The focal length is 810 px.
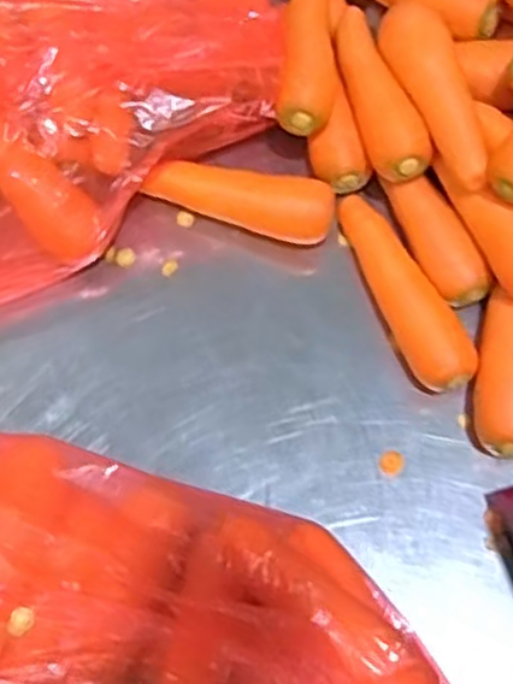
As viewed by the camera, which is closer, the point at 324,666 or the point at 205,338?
the point at 324,666

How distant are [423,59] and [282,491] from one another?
0.359 metres

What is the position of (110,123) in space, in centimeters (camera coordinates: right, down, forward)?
(-11.5, -17.2, 63.7)

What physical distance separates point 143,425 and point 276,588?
192 millimetres

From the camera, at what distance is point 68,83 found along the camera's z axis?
613mm

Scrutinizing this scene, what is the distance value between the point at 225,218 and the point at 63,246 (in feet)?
0.452

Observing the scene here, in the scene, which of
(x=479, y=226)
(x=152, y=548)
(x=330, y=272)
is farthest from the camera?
(x=330, y=272)

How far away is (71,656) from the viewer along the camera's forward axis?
468mm

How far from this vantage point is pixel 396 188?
681 mm

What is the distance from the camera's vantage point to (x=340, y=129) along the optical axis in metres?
0.677

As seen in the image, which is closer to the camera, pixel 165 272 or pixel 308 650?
pixel 308 650

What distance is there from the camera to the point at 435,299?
24.43 inches

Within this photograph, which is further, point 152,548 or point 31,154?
point 31,154

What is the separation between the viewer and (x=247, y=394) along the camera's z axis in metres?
0.645

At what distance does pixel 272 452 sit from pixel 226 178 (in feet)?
0.767

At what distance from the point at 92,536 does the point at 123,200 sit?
28.3cm

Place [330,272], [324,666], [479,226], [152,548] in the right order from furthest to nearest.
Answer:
[330,272] > [479,226] > [152,548] > [324,666]

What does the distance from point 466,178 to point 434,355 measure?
136mm

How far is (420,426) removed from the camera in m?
0.633

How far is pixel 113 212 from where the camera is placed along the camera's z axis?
0.668 m

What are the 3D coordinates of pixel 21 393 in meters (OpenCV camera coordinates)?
(-0.187, 0.040, 0.653)

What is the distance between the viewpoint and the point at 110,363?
0.657 metres

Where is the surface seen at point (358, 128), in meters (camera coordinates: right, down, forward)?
(0.085, -0.179, 0.671)
